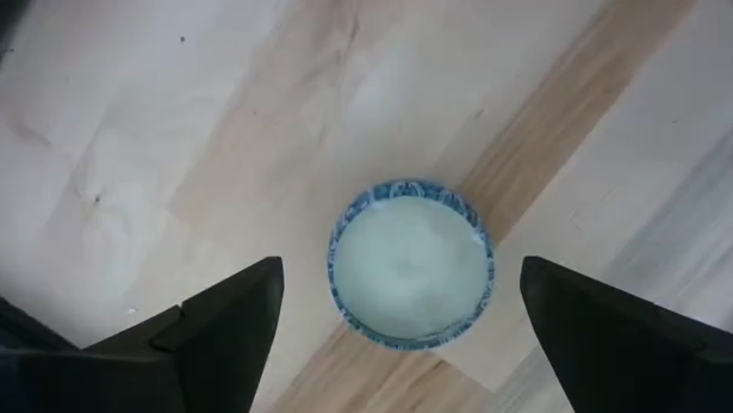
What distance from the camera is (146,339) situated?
6.2 centimetres

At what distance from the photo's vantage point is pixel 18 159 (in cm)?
19.9

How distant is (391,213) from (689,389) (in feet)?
0.34

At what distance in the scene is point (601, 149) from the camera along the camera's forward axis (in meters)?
0.17

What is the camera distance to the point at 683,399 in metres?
0.06

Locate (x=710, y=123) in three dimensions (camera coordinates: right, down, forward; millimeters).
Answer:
(147, -35, 162)

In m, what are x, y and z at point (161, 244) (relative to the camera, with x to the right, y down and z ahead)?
(-0.103, 0.019, 0.194)

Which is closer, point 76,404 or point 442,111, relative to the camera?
point 76,404

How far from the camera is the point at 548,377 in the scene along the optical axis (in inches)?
7.03

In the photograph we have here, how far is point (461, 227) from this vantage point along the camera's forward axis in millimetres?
145

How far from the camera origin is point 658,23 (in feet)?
0.53

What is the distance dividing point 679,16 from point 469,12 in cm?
8.7

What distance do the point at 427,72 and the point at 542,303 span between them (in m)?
0.12

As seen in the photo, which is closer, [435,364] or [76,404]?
[76,404]

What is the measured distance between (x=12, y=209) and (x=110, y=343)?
202mm

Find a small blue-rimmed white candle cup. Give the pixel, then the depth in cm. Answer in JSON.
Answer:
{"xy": [410, 265], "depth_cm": 15.0}

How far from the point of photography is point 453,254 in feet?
0.48
